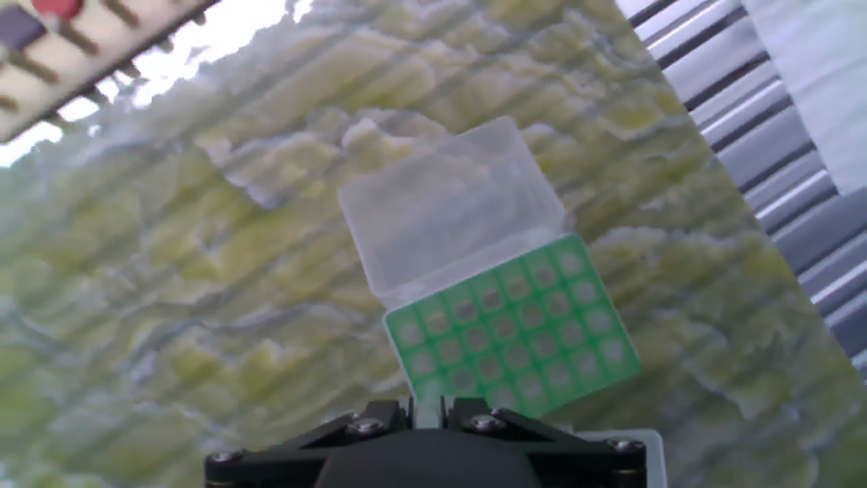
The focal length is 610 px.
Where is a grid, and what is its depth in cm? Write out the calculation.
Position in the image: (512, 339)
Edge pixels: (412, 387), (610, 301)
Size in pixels = √((610 − 412)² + (387 − 301)²) = 216 px
Real size ≈ 12.2 cm
Distance = focal length × real size / size in pixels = 610 × 12.2 / 216 = 34.5 cm
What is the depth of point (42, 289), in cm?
47.8
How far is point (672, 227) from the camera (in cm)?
48.2
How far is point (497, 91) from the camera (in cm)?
48.2
